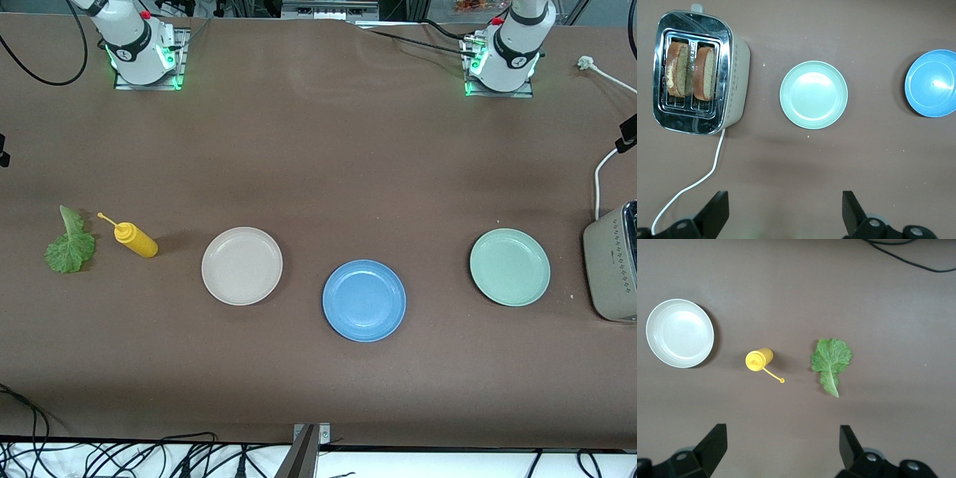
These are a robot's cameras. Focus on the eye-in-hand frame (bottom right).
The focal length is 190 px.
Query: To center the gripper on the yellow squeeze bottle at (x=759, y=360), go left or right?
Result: Left
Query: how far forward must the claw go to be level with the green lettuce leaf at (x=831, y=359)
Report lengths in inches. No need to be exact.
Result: 16 in
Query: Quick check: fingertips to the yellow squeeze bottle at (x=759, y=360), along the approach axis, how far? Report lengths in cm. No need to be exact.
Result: 28 cm
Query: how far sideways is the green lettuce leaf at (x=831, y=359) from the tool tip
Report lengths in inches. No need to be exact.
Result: Right: 4 in
